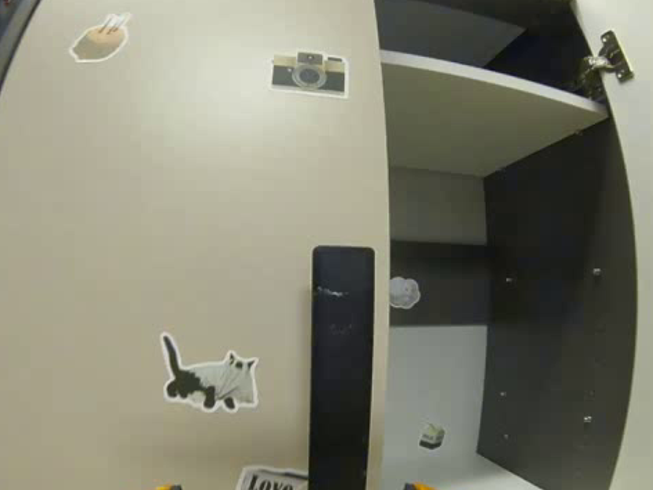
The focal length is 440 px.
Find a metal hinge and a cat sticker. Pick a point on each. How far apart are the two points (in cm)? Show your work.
Metal hinge: pixel (601, 64), depth ≈ 27.3 cm
Cat sticker: pixel (213, 385), depth ≈ 22.8 cm
Gap in the image plane ≈ 43.2 cm
Depth gap = 27.3 − 22.8 = 4.5 cm
Distance = √(gap in the image plane² + depth gap²) = √(43.2² + 4.5²) = 43.4 cm
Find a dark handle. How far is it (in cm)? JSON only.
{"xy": [342, 334], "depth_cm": 20.0}
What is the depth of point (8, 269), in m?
0.211
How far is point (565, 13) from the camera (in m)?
0.304
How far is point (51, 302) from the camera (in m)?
0.215
